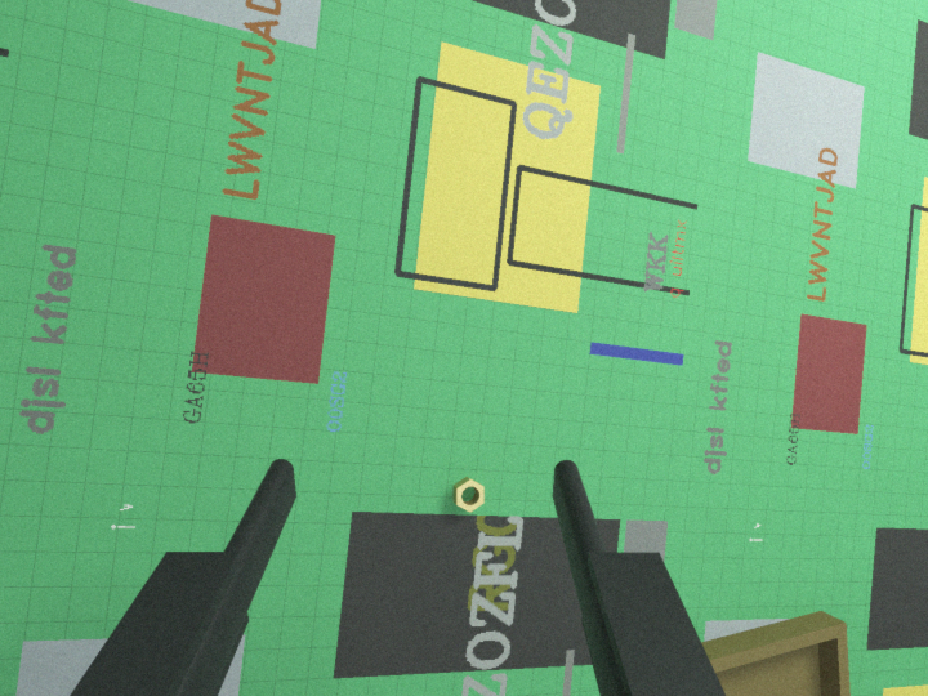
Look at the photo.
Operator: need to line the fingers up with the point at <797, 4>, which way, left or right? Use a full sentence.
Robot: In the photo, the point at <797, 4> is found to the right of the gripper.
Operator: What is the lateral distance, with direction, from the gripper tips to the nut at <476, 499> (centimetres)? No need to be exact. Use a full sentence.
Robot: The left-right offset of the nut at <476, 499> with respect to the end effector is 2 cm to the right.
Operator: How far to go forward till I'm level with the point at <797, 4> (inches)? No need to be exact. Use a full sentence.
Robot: The axial distance from the jaws to the point at <797, 4> is 8 in.
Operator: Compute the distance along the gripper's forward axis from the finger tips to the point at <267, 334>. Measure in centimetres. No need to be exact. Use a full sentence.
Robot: Along the gripper's pointing direction, the point at <267, 334> lies ahead of the fingertips by 7 cm.
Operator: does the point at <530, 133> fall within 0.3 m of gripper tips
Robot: yes
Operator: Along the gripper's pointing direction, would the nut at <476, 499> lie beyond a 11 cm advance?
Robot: no
